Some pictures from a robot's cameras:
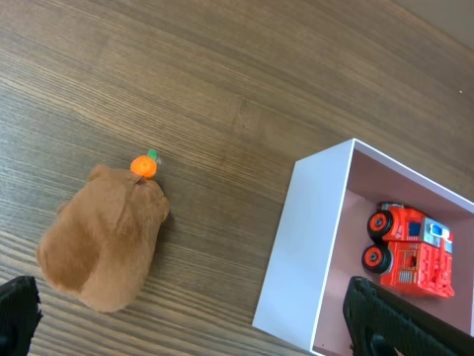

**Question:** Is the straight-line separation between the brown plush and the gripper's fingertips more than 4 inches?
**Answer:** Yes

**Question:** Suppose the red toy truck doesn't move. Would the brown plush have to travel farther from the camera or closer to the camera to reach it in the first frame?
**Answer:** Farther

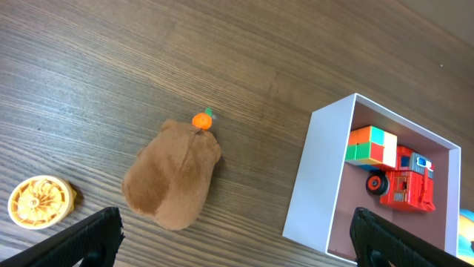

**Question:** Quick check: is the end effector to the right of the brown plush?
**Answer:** Yes

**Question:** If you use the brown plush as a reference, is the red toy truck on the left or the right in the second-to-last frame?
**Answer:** Right

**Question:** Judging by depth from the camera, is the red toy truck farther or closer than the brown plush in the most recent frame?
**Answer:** Farther

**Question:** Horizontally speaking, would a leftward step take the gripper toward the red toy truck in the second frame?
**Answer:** No

